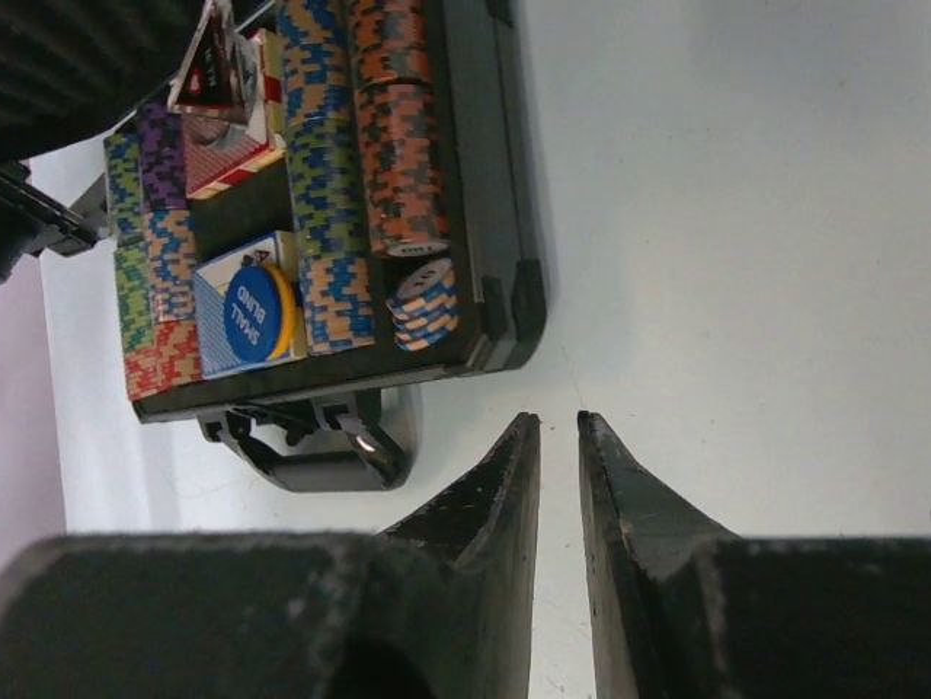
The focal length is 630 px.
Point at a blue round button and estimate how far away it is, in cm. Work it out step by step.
Position in the image: (253, 297)
Endpoints: (253, 267), (253, 361)
Span in the image = 361 − 267 = 94 px
True span ≈ 4.8 cm
Distance from the camera = focal length × true span ÷ span in the image = 630 × 4.8 ÷ 94 = 32.2 cm
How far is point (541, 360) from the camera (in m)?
0.300
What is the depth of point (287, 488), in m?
0.394
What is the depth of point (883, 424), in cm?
21.8
